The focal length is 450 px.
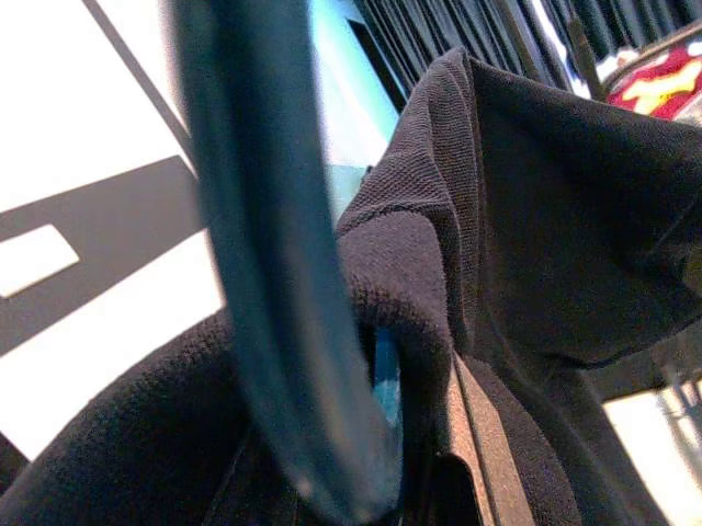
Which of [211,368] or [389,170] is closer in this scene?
[211,368]

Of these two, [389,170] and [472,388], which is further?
[389,170]

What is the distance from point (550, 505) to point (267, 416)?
50 mm

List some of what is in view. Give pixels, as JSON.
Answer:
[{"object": "blue hanger", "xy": [275, 275]}]

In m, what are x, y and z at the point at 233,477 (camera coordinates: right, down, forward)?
(-0.018, 0.033, 0.065)

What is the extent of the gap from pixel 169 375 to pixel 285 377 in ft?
0.06

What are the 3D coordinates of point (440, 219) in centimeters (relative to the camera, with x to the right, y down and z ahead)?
(2.0, -0.8, 9.8)

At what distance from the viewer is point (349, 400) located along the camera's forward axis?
0.07m

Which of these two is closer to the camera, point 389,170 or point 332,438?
point 332,438

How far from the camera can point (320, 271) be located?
6.8 centimetres

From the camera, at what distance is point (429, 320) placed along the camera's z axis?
69mm

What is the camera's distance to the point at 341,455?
0.07 m

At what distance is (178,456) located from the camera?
66mm

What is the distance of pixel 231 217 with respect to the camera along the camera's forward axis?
0.212ft

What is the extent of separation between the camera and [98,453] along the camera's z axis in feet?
0.20

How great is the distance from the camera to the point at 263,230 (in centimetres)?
6.5

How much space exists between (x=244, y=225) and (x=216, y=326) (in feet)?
0.06
